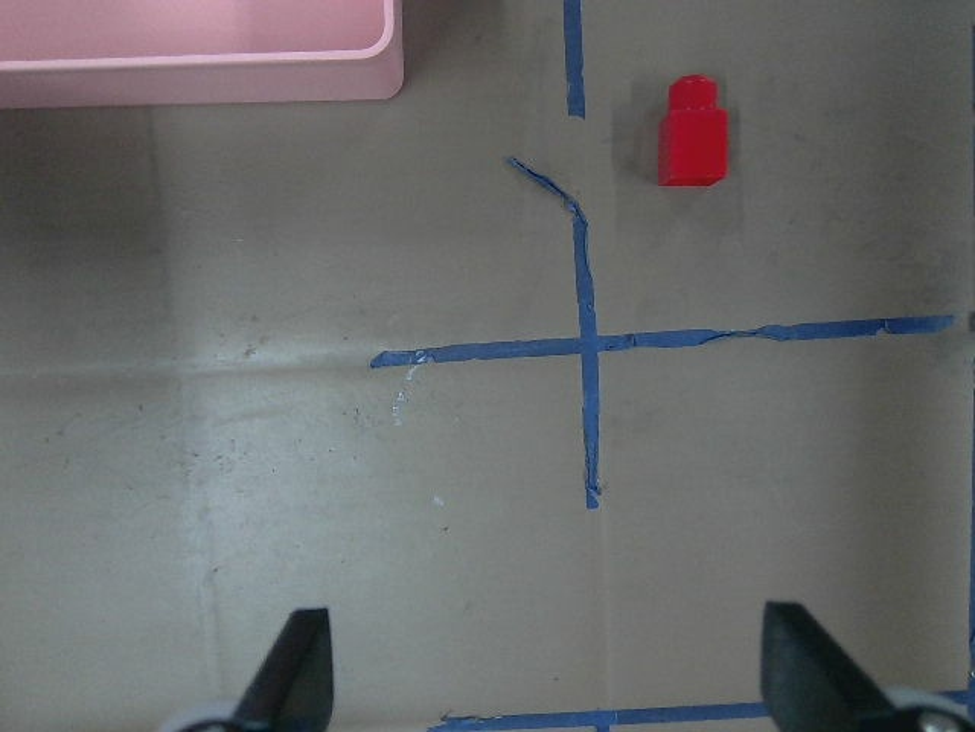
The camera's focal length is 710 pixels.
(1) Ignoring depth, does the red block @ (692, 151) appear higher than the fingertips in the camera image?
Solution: Yes.
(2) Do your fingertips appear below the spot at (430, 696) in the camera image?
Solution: No.
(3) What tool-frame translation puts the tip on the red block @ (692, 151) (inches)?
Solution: Right: 3.8 in, then up: 5.8 in, then forward: 9.6 in.
